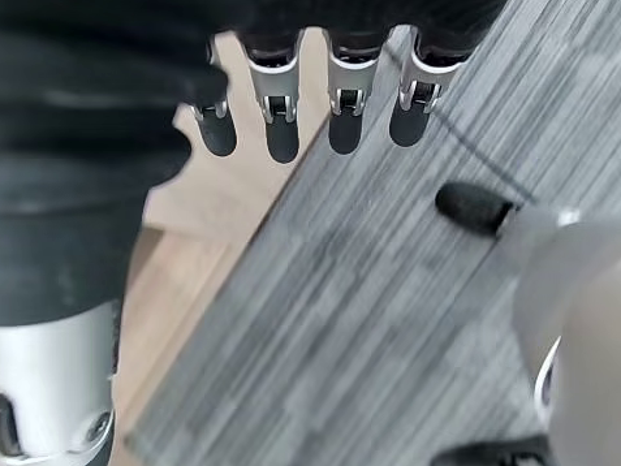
* **further back: the surface at (579, 352) or the surface at (142, 313):** the surface at (142, 313)
* **the surface at (613, 162) range from camera:** 642 mm
* **the surface at (78, 339)/the surface at (358, 387) farther from lens:** the surface at (358, 387)
* **the surface at (287, 186) distance from lens:** 727 mm
* **3D distance between the surface at (613, 162) and the surface at (142, 313):** 763 mm
* **the surface at (177, 393) z distance from camera:** 718 mm
